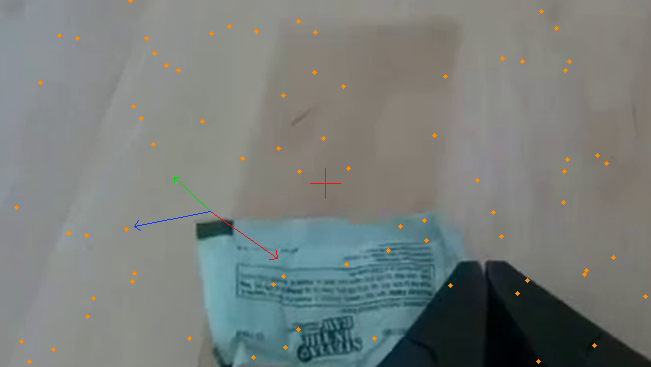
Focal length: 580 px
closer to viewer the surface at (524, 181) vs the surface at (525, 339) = the surface at (525, 339)
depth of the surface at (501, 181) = 0.11 metres
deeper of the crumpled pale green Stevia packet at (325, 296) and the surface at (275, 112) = the surface at (275, 112)
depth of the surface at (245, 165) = 0.13 metres
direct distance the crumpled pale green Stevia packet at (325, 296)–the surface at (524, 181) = 0.04 metres
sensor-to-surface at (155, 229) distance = 0.13 metres
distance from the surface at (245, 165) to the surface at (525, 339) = 0.08 metres
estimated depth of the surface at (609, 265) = 0.09 metres
